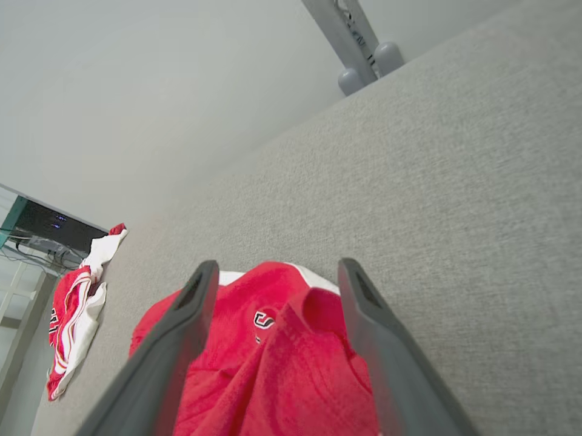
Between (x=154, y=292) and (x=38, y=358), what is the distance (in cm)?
223.6

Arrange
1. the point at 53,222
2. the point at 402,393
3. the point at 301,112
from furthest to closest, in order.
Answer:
the point at 53,222 > the point at 301,112 > the point at 402,393

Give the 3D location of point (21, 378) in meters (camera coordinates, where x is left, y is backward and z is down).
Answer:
(1.812, -1.783, 1.076)

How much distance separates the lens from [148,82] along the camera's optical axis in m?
0.566

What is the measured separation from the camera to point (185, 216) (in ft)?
1.297

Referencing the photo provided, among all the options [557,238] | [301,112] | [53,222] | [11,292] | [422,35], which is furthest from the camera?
[11,292]

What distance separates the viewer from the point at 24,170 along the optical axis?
767 millimetres

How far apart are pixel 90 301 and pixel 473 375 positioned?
0.514 metres

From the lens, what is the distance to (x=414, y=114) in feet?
0.751

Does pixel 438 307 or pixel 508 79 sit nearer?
pixel 438 307

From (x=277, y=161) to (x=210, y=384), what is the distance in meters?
0.228

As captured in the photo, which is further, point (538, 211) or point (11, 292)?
point (11, 292)

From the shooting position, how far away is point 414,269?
0.544 feet

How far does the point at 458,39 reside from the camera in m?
0.255

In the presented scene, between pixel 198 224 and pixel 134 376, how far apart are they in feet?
1.004

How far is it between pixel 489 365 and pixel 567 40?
19.7 centimetres

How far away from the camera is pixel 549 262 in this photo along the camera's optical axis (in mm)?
133

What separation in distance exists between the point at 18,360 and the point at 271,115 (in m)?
2.498

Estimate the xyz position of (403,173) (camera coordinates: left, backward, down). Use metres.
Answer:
(-0.074, -0.204, -0.029)

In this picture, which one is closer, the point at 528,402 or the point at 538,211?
the point at 528,402

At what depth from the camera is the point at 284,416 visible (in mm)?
117

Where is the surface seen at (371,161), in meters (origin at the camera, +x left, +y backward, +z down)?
(-0.059, -0.228, -0.041)

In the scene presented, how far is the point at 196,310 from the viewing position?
79 millimetres
